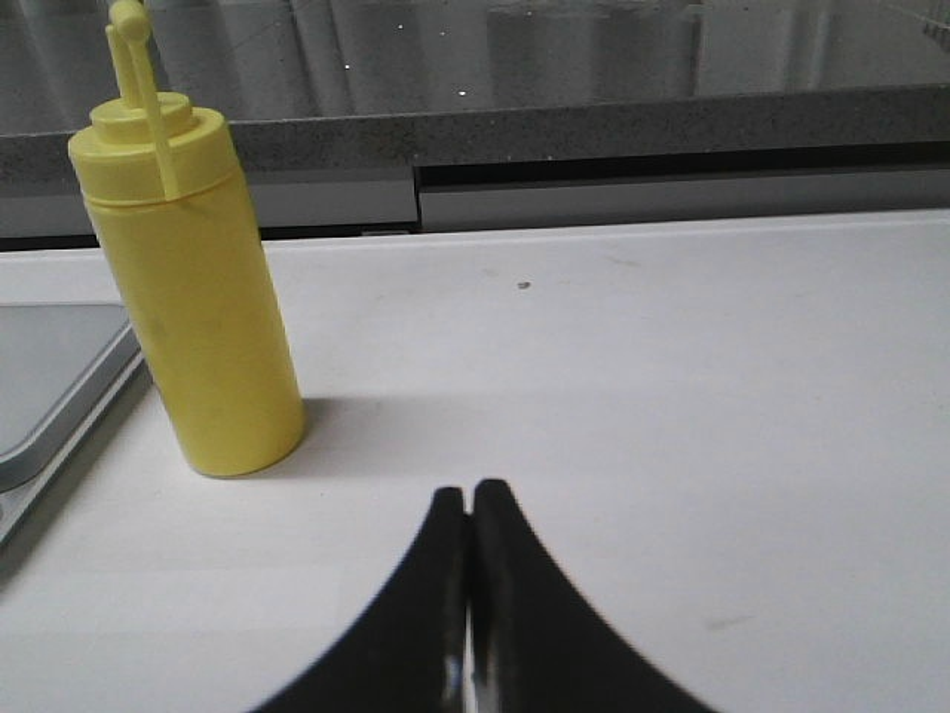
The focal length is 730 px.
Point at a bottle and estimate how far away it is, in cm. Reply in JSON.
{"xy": [164, 184], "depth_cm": 27.5}
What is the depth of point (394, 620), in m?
0.076
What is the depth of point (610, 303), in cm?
47.5
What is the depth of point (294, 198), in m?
0.584
